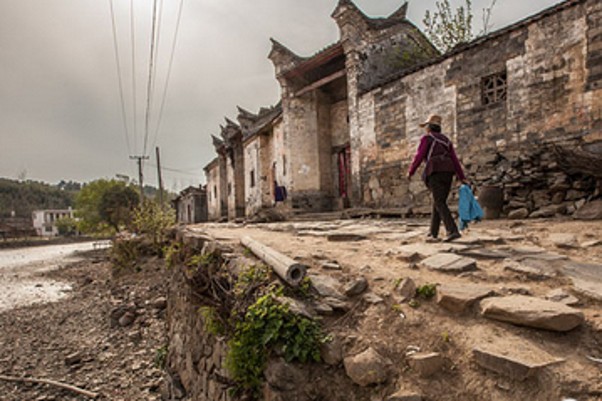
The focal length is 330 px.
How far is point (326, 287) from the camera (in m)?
2.863
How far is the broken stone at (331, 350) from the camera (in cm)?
225.8
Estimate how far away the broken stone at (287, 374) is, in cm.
224.0
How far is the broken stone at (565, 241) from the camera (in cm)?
401.4
